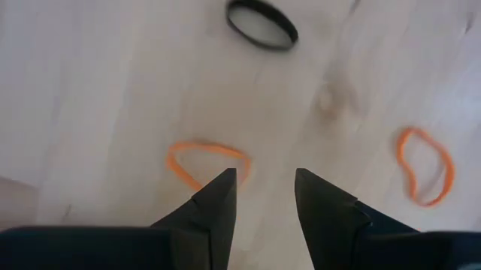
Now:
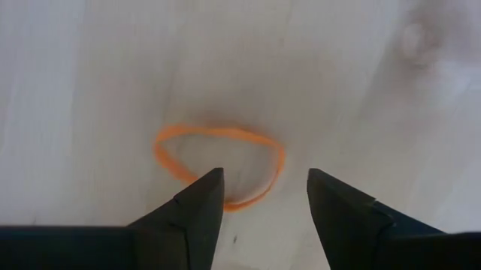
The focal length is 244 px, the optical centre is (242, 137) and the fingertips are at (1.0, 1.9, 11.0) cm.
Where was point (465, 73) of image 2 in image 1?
[356, 120]
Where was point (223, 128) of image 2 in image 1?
[212, 146]
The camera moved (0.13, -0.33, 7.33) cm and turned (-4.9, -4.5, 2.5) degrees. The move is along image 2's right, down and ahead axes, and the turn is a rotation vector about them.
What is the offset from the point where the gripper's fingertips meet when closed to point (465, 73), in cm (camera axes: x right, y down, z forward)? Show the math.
In image 1: (356, 120)
Lens distortion: small
Corrected for the turn = (356, 120) rotated by (4.9, 4.5, -2.5) degrees = (380, 92)
Parallax in x = 380 - 465 = -85 px
Pixels from centre = 380 - 242 = 138 px
Depth = (focal length * move right - pixels from centre * move ahead) / parallax = (244 * 0.13 - 138 * 7.33) / (-85) = (31.72 - 1011.54) / (-85) = -979.82 / (-85) = 11.5 cm
Right of the camera = (x - centre x) * depth / focal length = (465 - 242) * 11.5 / 244 = 10.5 cm
Down from the camera = (y - centre y) * depth / focal length = (73 - 137) * 11.5 / 244 = -3.0 cm
From the fingertips = (right, down, depth) - fingertips = (10.5, -3.0, 11.5) - (1.0, 1.9, 11.0) = (9.5, -4.9, 0.5) cm
Would closing now pinch that exact spot? no
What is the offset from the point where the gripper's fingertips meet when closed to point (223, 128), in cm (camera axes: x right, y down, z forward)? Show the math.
In image 1: (212, 146)
Lens distortion: small
Corrected for the turn = (212, 146) rotated by (4.9, 4.5, -2.5) degrees = (231, 126)
Parallax in x = 231 - 223 = 8 px, too small to triangulate
Estimated depth: about 12.5 cm
Right of the camera = (x - centre x) * depth / focal length = (223 - 242) * 12.5 / 244 = -1.0 cm
Down from the camera = (y - centre y) * depth / focal length = (128 - 137) * 12.5 / 244 = -0.5 cm
From the fingertips = (right, down, depth) - fingertips = (-1.0, -0.5, 12.5) - (1.0, 1.9, 11.0) = (-2.0, -2.4, 1.5) cm
Would closing now pinch that exact spot? no
